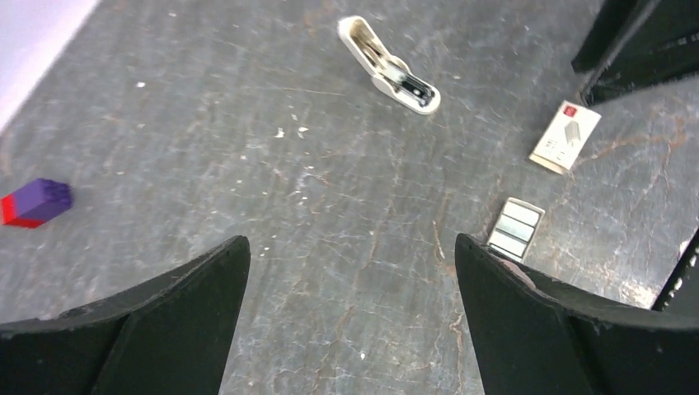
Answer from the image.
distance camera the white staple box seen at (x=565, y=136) 28.9 cm.
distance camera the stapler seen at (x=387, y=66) 33.1 cm.
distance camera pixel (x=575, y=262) 28.2 cm.
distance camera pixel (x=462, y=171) 31.8 cm.
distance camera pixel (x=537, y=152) 29.2 cm.
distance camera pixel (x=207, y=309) 10.5 cm.
